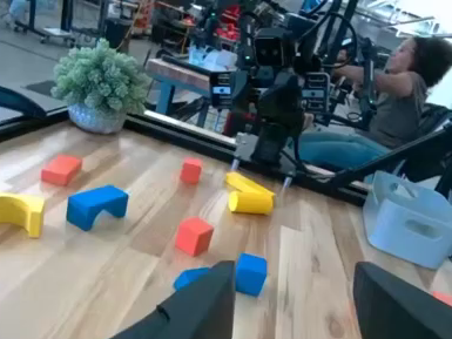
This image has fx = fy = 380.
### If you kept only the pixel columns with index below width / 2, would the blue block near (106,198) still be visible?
yes

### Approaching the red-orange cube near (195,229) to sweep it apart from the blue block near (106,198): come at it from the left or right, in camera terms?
left

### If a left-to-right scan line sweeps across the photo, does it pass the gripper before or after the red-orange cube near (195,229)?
after

